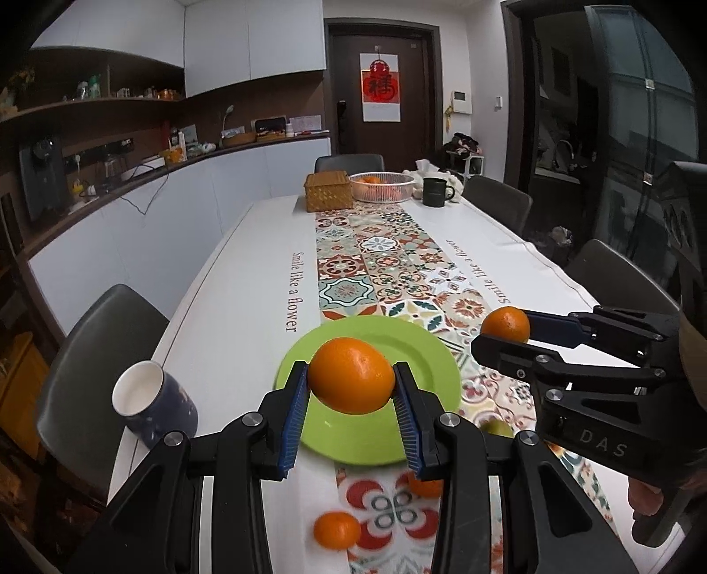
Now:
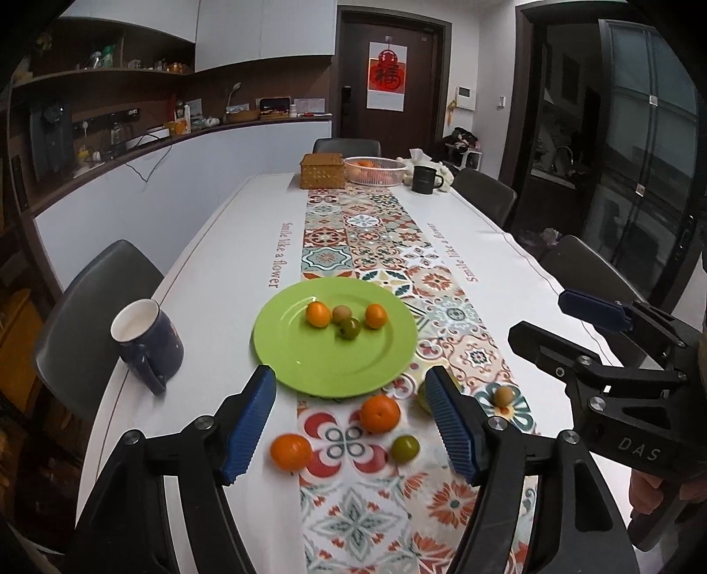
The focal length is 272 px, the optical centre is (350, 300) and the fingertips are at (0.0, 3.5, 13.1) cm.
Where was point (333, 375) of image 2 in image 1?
[374, 436]
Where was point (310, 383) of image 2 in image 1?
[348, 449]
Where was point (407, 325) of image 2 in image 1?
[446, 365]
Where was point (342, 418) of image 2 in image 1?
[388, 484]
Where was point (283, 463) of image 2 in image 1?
[328, 542]
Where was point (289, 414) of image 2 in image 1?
[328, 485]
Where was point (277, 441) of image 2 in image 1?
[319, 521]
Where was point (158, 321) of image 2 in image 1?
[164, 390]
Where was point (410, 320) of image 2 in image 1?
[449, 359]
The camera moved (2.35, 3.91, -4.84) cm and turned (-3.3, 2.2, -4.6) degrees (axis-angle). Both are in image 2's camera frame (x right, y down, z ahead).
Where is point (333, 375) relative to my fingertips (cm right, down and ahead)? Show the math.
Match in image 1: (374, 436)
Lens distortion: too large to triangulate
Estimated depth: about 31.5 cm
Right of the camera: about -2.0 cm
Down from the camera: about 8.9 cm
Offset = (right, down, depth) - fingertips = (-2.0, 8.9, 31.5) - (0.0, 3.5, 13.1) = (-2.0, 5.4, 18.4) cm
Is that point where the fingertips would close? no
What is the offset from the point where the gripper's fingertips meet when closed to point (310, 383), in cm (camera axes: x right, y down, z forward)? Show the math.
Match in image 1: (348, 449)
Lens distortion: too large to triangulate
Estimated depth: about 29.6 cm
Right of the camera: about -4.5 cm
Down from the camera: about 9.4 cm
Offset = (right, down, depth) - fingertips = (-4.5, 9.4, 29.6) - (0.0, 3.5, 13.1) = (-4.5, 5.9, 16.5) cm
Is that point where the fingertips would close? no
